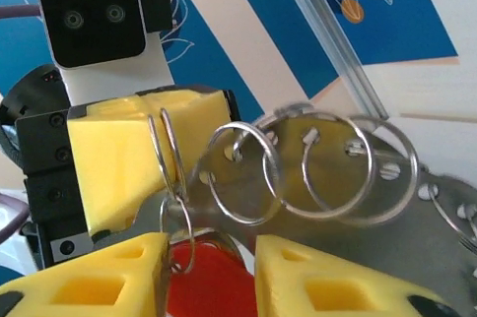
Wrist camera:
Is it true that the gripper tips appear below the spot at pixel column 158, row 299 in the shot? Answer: no
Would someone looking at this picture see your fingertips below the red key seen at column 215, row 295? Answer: no
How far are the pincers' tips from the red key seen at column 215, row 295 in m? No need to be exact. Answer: 0.01 m
